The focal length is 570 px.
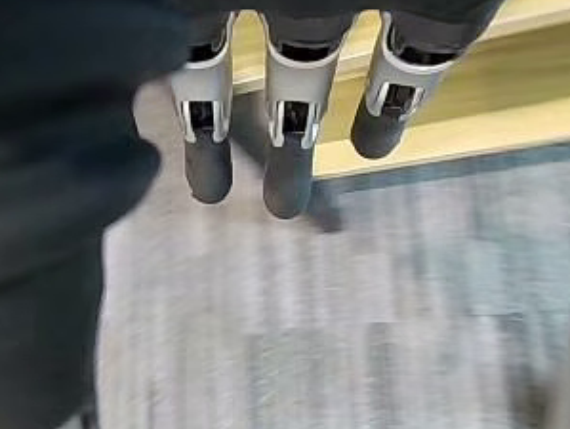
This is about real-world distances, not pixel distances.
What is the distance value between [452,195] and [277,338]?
233 millimetres

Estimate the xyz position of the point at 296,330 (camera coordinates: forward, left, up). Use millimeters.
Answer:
(610, -12, -122)

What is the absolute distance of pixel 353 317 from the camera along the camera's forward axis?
1.949 feet

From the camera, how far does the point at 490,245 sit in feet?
1.860

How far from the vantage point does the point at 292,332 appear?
2.005ft

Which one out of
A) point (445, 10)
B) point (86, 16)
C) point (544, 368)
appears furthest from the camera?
point (544, 368)

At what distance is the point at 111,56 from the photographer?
51 mm

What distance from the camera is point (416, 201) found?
1.962ft

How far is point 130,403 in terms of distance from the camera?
654 millimetres

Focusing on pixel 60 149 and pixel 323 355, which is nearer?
pixel 60 149

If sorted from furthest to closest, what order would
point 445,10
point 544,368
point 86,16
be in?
point 544,368 > point 445,10 > point 86,16

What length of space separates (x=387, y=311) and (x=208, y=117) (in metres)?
0.473

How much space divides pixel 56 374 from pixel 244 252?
0.592 m

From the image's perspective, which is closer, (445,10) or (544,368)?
(445,10)

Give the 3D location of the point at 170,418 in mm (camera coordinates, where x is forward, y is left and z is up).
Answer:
(634, 128, -226)

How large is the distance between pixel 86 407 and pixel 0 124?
3.5cm

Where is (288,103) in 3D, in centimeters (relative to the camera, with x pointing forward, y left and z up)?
(14.4, -0.1, 2.8)

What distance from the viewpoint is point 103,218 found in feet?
0.189

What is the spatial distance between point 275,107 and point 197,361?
21.10 inches

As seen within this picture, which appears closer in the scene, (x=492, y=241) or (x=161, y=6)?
(x=161, y=6)

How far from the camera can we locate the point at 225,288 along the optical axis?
646 mm

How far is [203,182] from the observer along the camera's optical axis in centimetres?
16.2
